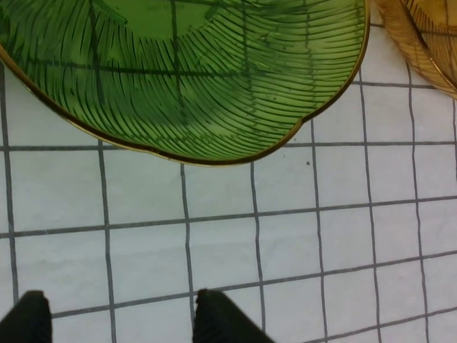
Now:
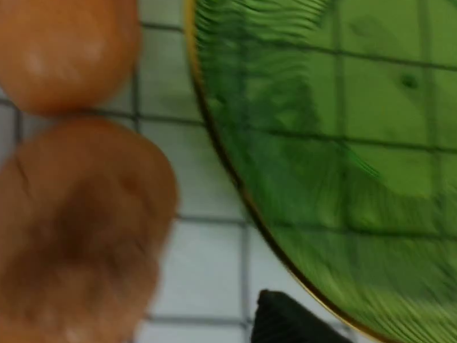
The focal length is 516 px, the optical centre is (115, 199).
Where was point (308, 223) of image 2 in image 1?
[58, 59]
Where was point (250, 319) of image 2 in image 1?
[11, 146]
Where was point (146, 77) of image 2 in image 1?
out of view
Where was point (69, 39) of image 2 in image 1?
out of view
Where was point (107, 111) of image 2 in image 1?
out of view
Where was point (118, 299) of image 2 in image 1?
out of view
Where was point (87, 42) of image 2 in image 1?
out of view
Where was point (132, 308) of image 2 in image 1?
out of view
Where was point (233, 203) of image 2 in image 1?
out of view
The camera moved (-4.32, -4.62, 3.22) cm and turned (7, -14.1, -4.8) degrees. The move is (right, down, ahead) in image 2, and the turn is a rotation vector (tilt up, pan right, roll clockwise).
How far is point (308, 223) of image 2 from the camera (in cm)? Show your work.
In image 1: (58, 59)
Lens distortion: small
Without the rotation = (58, 59) rotated by (-7, 14.1, 4.8) degrees = (195, 126)
Shift in x = 195 - 308 = -113 px
Pixels from centre = 195 - 115 = 80 px
Depth = (focal length * move right - pixels from centre * move ahead) / shift = (516 * (-4.32) - 80 * 3.22) / (-113) = (-2229.12 - 257.6) / (-113) = -2486.72 / (-113) = 22.0 cm
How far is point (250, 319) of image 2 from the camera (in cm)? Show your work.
In image 1: (11, 146)
Lens distortion: small
Without the rotation = (11, 146) rotated by (-7, 14.1, 4.8) degrees = (142, 207)
Shift in y = 207 - 319 = -112 px
Pixels from centre = 207 - 199 = 8 px
Depth = (focal length * move down - pixels from centre * move ahead) / shift = (516 * (-4.62) - 8 * 3.22) / (-112) = (-2383.92 - 25.76) / (-112) = -2409.68 / (-112) = 21.5 cm
